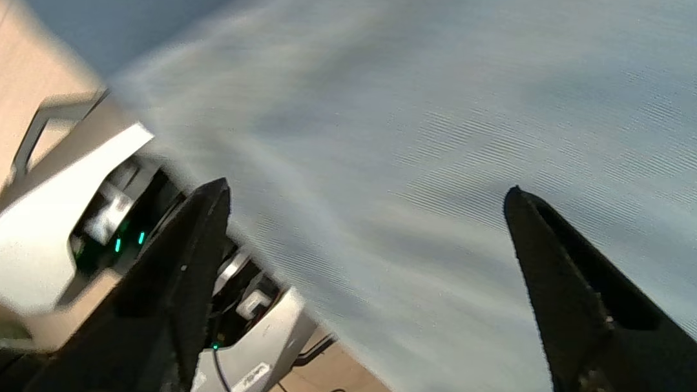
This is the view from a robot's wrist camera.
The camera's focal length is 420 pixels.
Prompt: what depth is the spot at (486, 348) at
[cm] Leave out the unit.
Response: 24.8

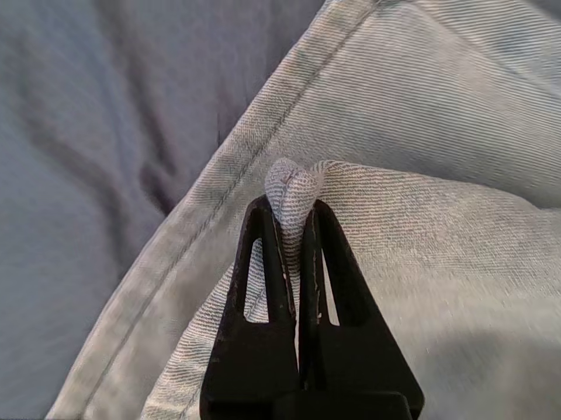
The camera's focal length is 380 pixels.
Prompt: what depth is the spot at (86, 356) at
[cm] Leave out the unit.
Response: 17.8

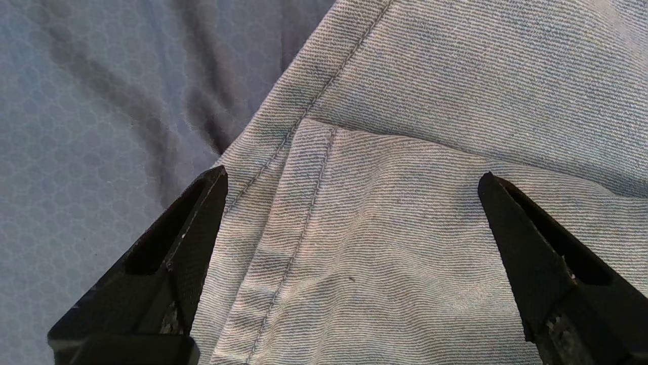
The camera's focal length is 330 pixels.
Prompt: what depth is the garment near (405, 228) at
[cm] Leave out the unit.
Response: 14.0

